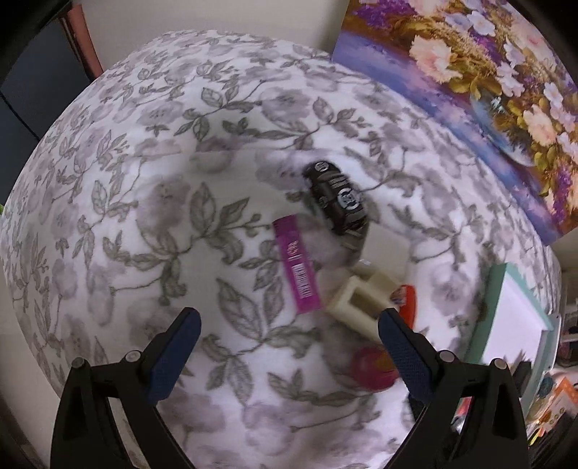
pixel <242, 126> depth estimate: 8.6 in.
the magenta pack at pixel <297, 266> camera range: 6.9 in.
distance camera to the cream clip at pixel <358, 299>: 6.4 in.
dist the black toy car at pixel <337, 202> to the magenta pack at pixel <297, 266>: 2.4 in.
the black toy car at pixel <337, 202> depth: 6.9 in.
